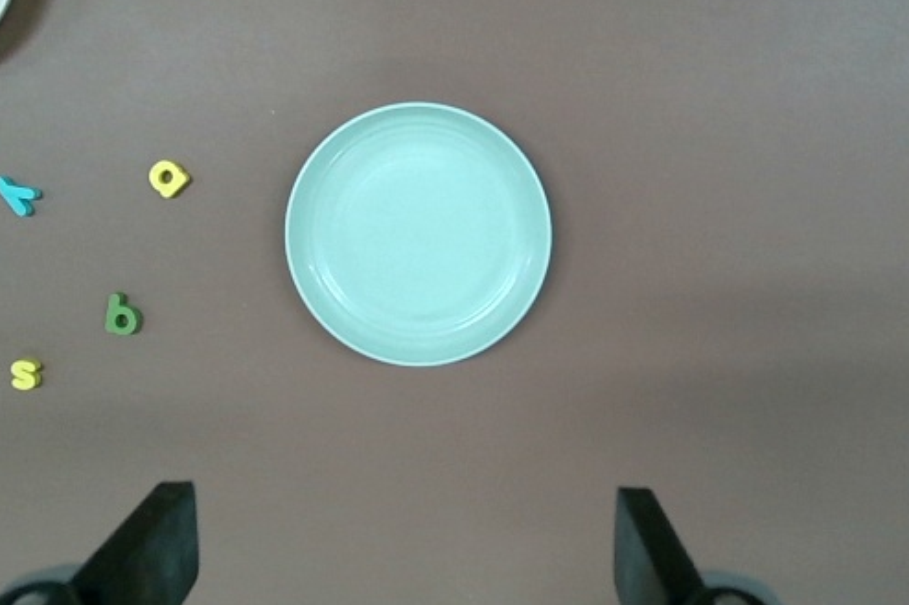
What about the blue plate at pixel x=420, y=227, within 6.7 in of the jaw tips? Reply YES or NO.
NO
